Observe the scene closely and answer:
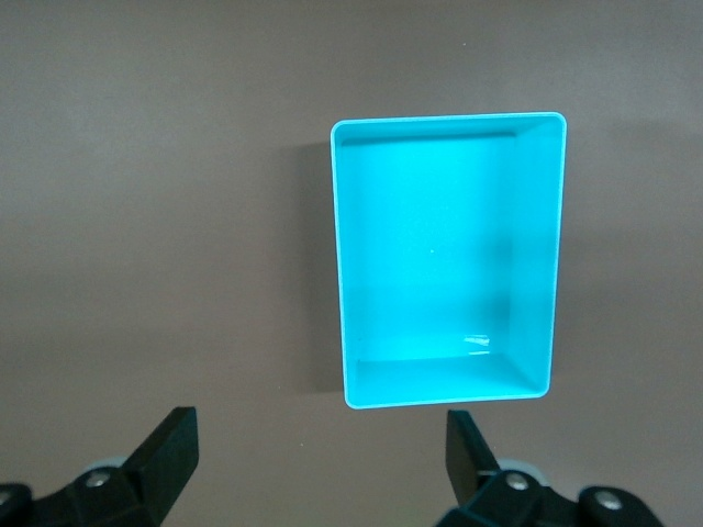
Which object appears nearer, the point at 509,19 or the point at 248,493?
the point at 509,19

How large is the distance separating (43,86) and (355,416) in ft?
1.86

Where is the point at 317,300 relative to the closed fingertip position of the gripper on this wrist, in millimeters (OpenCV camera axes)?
(-36, -14, 393)

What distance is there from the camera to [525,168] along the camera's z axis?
504 millimetres

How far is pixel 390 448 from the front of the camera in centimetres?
60.8

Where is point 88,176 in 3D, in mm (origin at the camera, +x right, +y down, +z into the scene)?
(-324, -109, 514)

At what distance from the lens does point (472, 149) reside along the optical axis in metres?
0.52

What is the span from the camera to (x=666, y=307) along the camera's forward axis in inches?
22.62

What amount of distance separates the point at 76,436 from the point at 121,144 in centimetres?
40.8

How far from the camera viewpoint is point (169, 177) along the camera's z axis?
518mm

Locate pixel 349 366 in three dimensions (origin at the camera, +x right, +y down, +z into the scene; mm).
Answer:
(-5, 118, 499)

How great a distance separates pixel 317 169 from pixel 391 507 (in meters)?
0.50

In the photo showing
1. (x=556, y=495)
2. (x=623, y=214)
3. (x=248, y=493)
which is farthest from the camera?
(x=248, y=493)

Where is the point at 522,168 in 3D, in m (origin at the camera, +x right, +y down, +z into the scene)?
(0.203, -0.117, 0.510)

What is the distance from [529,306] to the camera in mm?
509

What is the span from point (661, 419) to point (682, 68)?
47.7 centimetres

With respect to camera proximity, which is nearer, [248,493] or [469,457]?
[469,457]

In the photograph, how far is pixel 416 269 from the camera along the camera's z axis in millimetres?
551

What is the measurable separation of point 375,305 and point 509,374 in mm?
187

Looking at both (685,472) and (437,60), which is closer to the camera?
(437,60)

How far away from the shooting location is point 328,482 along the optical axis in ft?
2.02

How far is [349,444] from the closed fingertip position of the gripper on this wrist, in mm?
482

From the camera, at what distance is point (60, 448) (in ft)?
1.94

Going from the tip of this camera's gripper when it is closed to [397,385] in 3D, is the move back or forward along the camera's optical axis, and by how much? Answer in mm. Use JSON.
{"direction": "forward", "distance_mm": 349}

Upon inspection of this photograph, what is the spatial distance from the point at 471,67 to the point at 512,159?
0.396 feet

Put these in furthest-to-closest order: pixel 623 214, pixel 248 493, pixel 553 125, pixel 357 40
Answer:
1. pixel 248 493
2. pixel 623 214
3. pixel 357 40
4. pixel 553 125

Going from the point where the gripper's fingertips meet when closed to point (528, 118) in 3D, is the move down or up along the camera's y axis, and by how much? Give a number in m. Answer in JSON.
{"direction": "up", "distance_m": 0.210}
